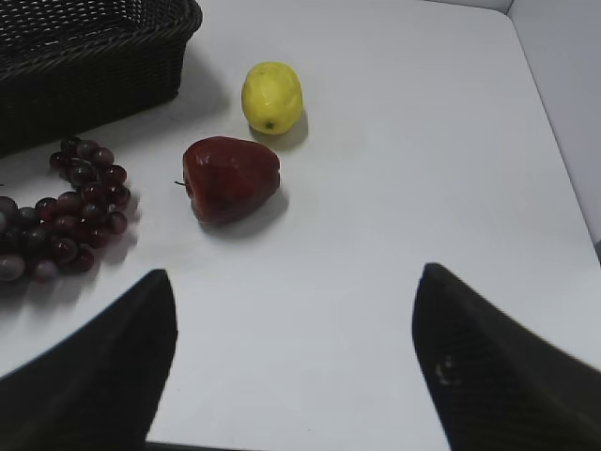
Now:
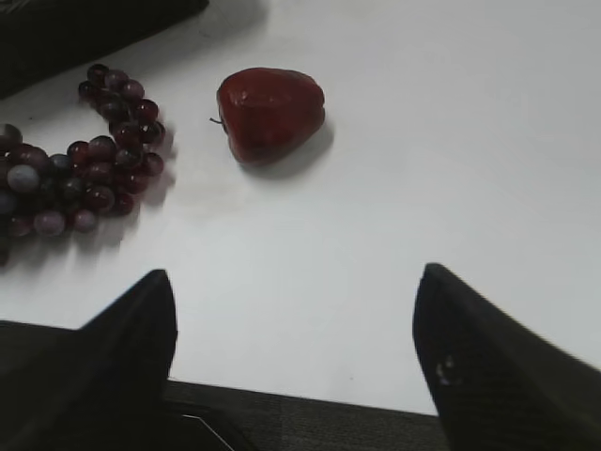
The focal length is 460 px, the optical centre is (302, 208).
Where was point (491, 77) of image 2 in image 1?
[424, 156]
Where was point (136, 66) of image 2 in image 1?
[107, 141]
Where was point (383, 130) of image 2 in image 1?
[334, 197]
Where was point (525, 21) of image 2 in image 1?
[448, 114]
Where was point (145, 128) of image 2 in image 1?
[112, 189]
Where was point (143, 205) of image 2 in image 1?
[103, 263]
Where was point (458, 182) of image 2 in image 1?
[403, 241]
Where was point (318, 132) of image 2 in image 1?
[275, 197]
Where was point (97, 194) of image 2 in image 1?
[60, 246]
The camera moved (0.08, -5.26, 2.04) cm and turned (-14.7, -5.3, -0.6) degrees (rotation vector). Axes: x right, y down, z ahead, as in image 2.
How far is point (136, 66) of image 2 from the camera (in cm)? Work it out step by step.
Same point in image 1: (107, 141)
Lens distortion: small
Without the rotation = (107, 141) rotated by (14.7, 5.3, 0.6) degrees = (145, 16)
Shift in y = 16 - 66 = -50 px
Pixels from centre = 16 - 208 = -192 px
Depth = (focal length * move down - pixels from centre * move ahead) / shift = (460 * (-5.26) - (-192) * 2.04) / (-50) = (-2419.6 - (-391.68)) / (-50) = -2027.92 / (-50) = 40.6 cm
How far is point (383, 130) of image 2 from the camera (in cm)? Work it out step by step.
Same point in image 1: (334, 197)
Lens distortion: small
Without the rotation = (334, 197) rotated by (14.7, 5.3, 0.6) degrees = (380, 75)
Shift in y = 75 - 130 = -55 px
Pixels from centre = 75 - 208 = -133 px
Depth = (focal length * move down - pixels from centre * move ahead) / shift = (460 * (-5.26) - (-133) * 2.04) / (-55) = (-2419.6 - (-271.32)) / (-55) = -2148.28 / (-55) = 39.1 cm
